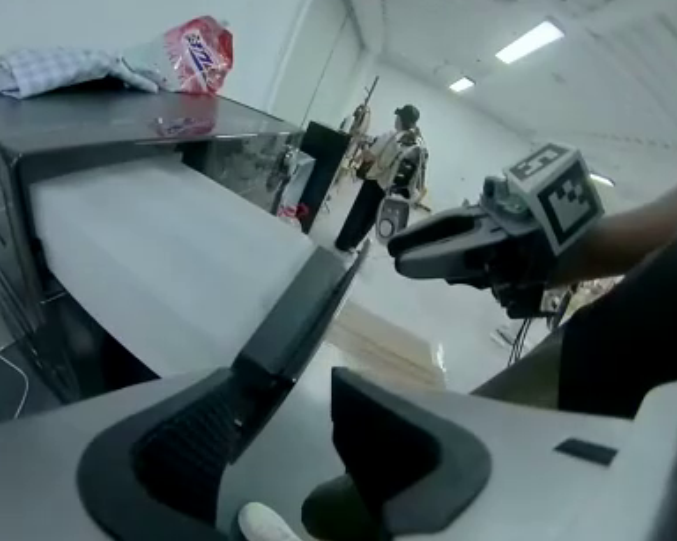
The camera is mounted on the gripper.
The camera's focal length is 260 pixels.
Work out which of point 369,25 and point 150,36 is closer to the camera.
Point 150,36, by the look of it.
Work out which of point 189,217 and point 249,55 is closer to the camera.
Point 189,217, by the look of it.
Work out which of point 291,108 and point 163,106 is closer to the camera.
Point 163,106, by the look of it.
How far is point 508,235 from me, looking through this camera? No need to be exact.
8 inches from the camera.
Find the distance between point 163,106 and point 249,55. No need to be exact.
56 inches
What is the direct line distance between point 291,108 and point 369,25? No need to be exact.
90 inches
